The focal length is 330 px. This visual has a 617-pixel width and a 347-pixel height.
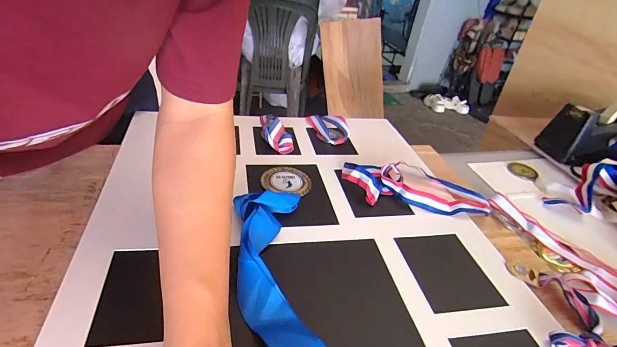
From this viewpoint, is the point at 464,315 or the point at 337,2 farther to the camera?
the point at 337,2

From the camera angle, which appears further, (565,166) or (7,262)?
(565,166)

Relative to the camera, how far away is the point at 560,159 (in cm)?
64.4

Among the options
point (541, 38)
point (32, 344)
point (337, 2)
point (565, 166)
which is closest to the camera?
point (32, 344)

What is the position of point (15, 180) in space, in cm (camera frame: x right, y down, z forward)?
(-38.4, 0.9, 41.1)

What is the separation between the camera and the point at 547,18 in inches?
31.37

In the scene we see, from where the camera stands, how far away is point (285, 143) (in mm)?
557

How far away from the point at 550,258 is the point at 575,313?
0.105m

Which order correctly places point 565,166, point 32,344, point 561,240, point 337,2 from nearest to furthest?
point 32,344, point 561,240, point 565,166, point 337,2

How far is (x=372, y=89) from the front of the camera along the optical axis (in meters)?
2.084

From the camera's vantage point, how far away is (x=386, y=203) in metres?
0.490

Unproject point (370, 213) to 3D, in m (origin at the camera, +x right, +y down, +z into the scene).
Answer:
(0.086, 0.056, 0.472)

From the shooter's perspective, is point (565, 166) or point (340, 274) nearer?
point (340, 274)

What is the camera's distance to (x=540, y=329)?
0.346 meters

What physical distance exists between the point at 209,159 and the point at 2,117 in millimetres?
151

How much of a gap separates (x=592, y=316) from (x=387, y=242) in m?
0.214

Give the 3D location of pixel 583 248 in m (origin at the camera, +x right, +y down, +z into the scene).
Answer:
(0.373, 0.102, 0.476)

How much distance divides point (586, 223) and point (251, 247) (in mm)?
521

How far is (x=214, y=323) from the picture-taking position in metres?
0.247

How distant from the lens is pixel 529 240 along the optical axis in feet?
1.561

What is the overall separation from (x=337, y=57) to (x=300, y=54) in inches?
8.86

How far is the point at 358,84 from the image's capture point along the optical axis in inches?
79.37

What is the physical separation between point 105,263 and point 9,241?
4.50 inches
